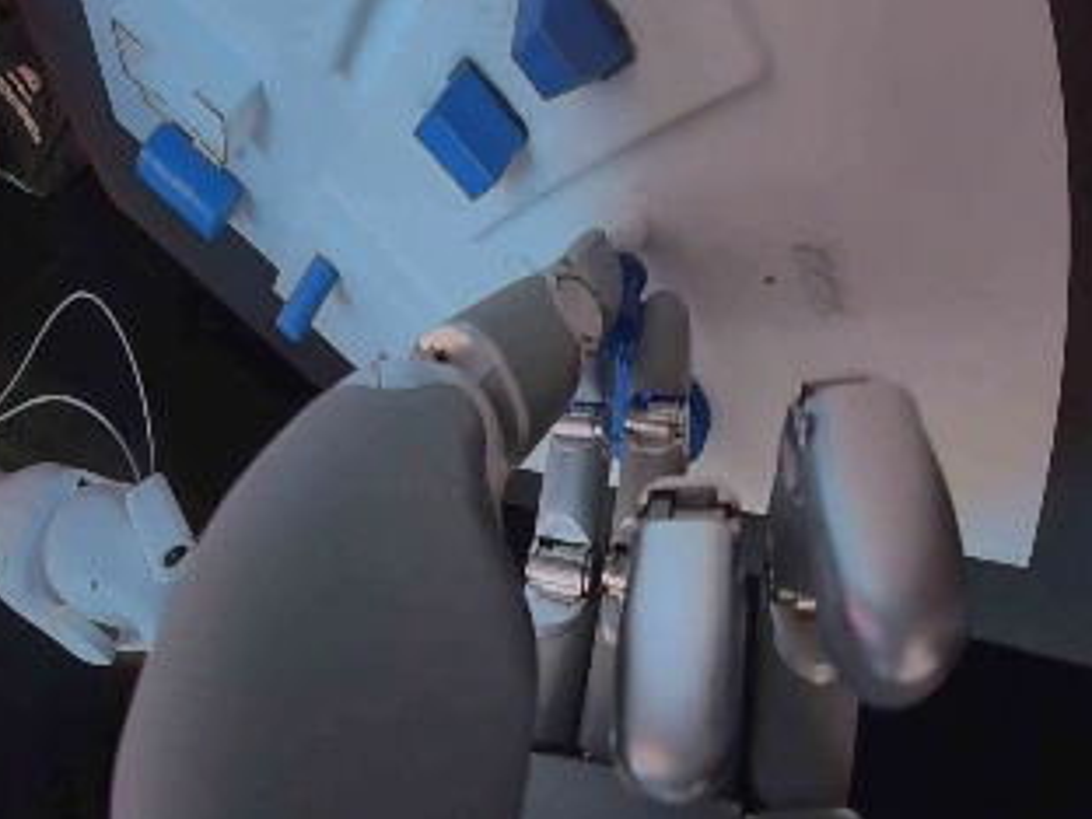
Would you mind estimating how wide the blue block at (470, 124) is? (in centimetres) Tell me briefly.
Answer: For the blue block at (470, 124), the width is 2.0 centimetres.
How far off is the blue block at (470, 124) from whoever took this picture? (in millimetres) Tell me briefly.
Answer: The camera sees the blue block at (470, 124) at a depth of 98 millimetres.
